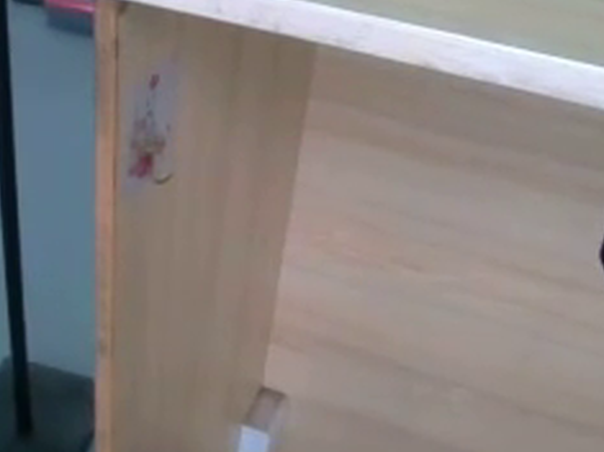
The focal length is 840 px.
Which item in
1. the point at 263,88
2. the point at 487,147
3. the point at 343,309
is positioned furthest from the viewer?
the point at 343,309

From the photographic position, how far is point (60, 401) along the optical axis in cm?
130.1

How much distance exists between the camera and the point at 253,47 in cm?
67.2

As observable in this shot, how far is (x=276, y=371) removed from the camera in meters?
1.04

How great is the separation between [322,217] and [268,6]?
54.6 centimetres

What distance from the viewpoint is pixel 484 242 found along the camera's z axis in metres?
0.90

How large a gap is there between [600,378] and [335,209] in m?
0.34

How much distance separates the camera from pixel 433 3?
392 mm

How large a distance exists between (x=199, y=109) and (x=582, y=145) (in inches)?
15.57

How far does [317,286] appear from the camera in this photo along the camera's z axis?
97.0cm

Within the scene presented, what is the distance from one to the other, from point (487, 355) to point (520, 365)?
0.124 ft

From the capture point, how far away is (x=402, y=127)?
85.3 cm

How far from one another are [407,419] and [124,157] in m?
0.63

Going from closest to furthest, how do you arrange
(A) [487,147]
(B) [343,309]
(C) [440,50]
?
(C) [440,50] < (A) [487,147] < (B) [343,309]

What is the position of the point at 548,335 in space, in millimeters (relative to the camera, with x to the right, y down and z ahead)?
(260, 119, 930)

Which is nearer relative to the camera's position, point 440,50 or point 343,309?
point 440,50

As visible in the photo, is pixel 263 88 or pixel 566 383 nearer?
pixel 263 88

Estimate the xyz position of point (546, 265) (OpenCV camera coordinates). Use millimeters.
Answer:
(246, 43, 892)

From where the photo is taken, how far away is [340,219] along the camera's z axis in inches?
36.30

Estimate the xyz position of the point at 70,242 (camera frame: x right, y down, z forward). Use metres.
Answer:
(-0.485, 0.036, 1.713)

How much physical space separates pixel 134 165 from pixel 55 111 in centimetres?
158.4

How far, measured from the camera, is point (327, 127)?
87.1cm
